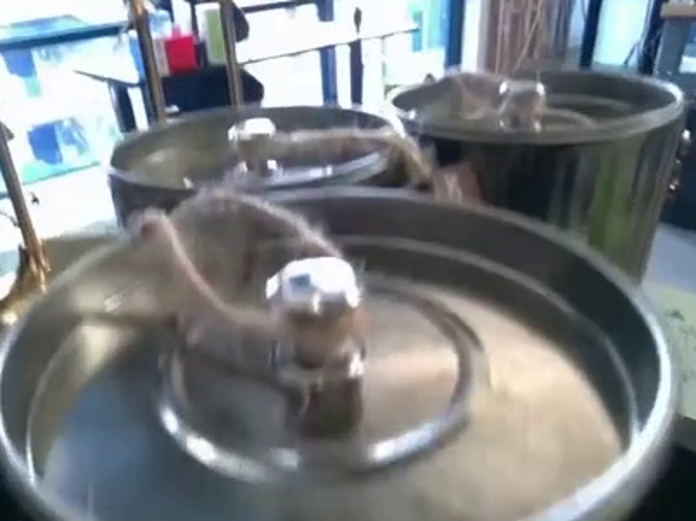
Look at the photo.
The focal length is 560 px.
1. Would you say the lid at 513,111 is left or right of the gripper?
Hmm, right.
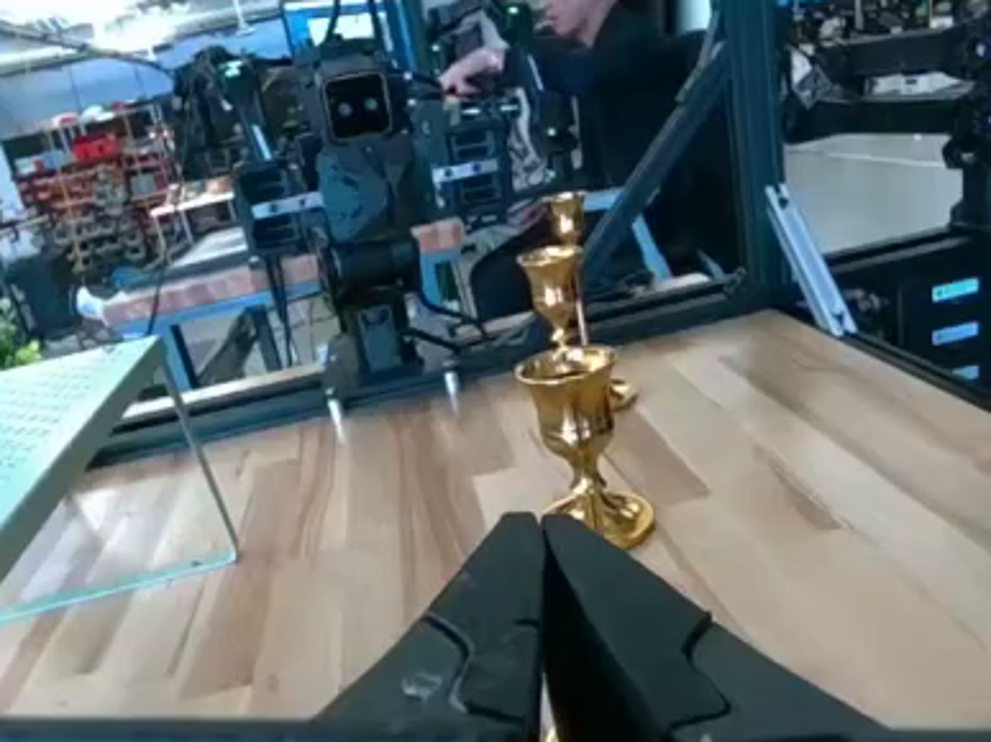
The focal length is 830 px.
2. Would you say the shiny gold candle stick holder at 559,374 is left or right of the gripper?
Hmm, right.
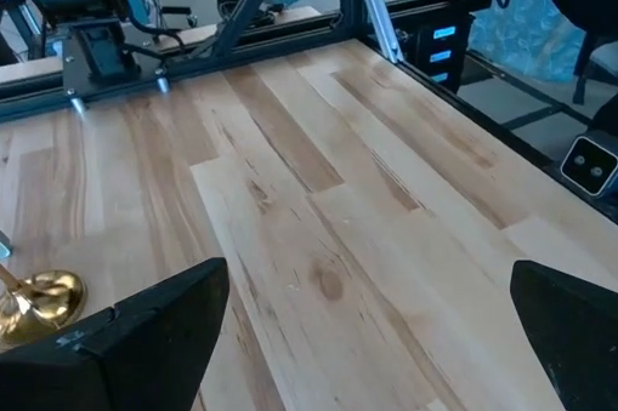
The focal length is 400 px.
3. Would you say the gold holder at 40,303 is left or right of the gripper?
Hmm, left.
